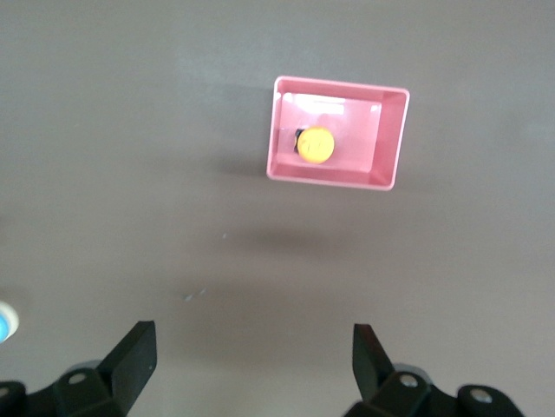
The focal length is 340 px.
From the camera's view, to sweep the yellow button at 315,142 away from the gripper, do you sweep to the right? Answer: yes
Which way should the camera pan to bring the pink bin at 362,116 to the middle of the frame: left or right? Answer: right
